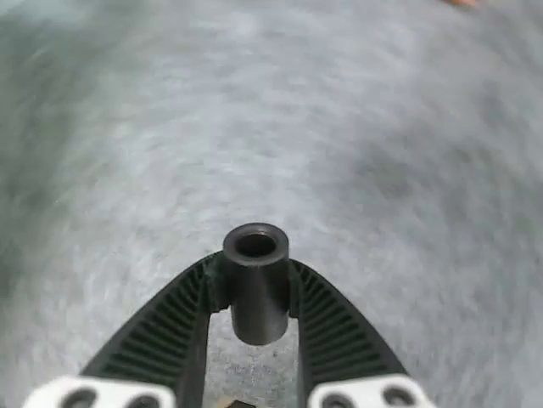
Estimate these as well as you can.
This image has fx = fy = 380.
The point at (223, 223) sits 213 mm from the camera.
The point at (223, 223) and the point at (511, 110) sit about 165 mm from each other.
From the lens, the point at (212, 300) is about 117 mm away.
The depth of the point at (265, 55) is 198 mm.
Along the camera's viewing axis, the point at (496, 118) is 202 mm out.
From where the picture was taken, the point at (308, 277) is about 120 mm away.
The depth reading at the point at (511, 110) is 202 mm.
